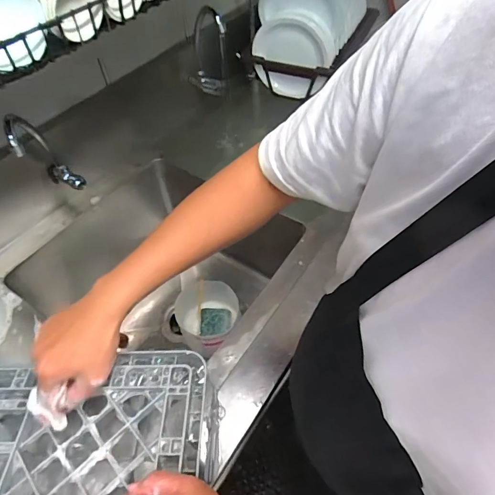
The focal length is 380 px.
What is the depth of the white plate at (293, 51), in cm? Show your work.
Edge pixels: (288, 19), (288, 97)
Actual size: about 22.8 cm
Size in pixels = 97 - 19 = 78 px
Depth = focal length * actual size / size in pixels = 380 * 22.8 / 78 = 111.1 cm
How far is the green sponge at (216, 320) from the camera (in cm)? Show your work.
Edge pixels: (200, 322), (231, 322)
Actual size: about 8.2 cm
Size in pixels = 231 - 200 = 31 px
Depth = focal length * actual size / size in pixels = 380 * 8.2 / 31 = 100.5 cm
